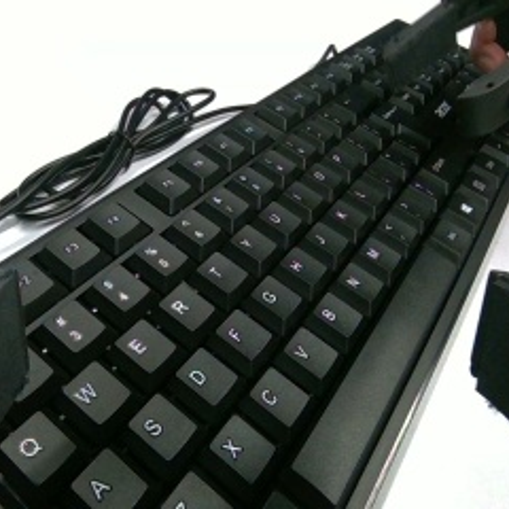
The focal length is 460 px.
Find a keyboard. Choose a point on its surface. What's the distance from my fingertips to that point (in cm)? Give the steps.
Where the fingertips would meet: pixel (247, 284), depth ≈ 11.4 cm
Keyboard: pixel (242, 295), depth ≈ 15.6 cm
Forward = object depth − fingertip depth = 15.6 − 11.4 = 4.2 cm
Right of the fingertips ≈ 0.2 cm
Down from the fingertips ≈ 0.7 cm
Distance = √(forward² + right² + down²) = √(4.2² + 0.2² + 0.7²) = 4.3 cm
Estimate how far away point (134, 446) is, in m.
0.12
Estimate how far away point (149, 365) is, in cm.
12.9
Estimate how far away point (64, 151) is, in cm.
21.5
